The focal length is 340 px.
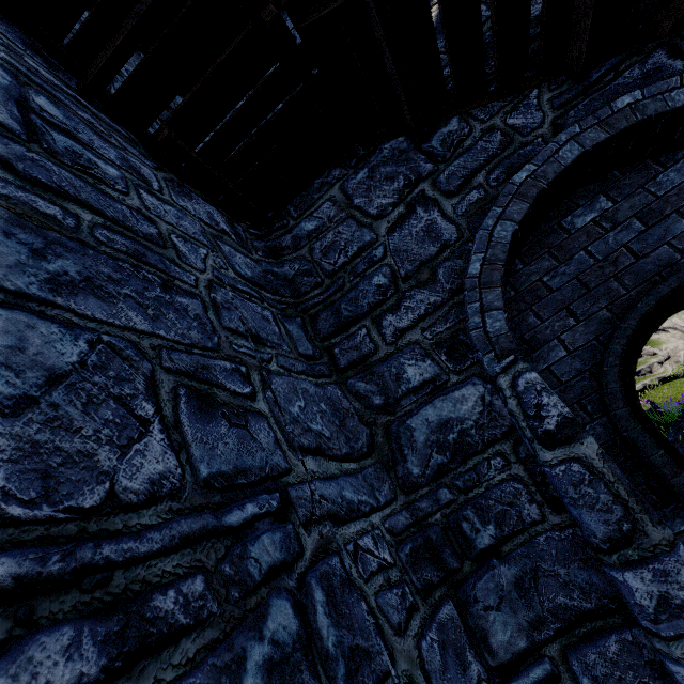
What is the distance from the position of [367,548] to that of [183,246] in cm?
256

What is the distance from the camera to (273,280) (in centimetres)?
389

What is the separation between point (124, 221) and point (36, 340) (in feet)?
4.13

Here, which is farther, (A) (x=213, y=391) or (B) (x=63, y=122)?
(B) (x=63, y=122)

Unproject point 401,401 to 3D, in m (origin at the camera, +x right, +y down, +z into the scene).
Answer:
(0.57, 0.57, 3.26)

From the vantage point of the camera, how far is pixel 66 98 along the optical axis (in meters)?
2.59

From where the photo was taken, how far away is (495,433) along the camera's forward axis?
9.37ft

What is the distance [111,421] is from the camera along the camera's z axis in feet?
4.33

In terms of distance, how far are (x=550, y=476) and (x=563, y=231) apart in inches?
94.1

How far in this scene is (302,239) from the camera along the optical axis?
4.25 m

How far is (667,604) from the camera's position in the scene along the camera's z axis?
6.70ft

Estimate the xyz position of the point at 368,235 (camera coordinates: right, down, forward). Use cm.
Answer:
(29, -119, 384)

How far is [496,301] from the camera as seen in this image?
9.84ft

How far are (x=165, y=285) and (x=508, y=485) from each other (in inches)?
115

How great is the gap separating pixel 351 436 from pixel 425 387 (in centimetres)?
83

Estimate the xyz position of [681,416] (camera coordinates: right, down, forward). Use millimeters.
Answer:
(12813, 2805, 12914)

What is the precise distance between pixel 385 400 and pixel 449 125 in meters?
3.02

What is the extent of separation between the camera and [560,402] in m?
2.56

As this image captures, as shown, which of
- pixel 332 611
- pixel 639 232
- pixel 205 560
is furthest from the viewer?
pixel 639 232

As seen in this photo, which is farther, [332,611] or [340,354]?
[340,354]

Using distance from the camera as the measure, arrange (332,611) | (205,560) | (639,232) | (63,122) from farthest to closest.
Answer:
(639,232) > (63,122) > (332,611) > (205,560)

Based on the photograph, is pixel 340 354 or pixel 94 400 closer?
pixel 94 400

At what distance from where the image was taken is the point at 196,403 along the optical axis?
1751 millimetres
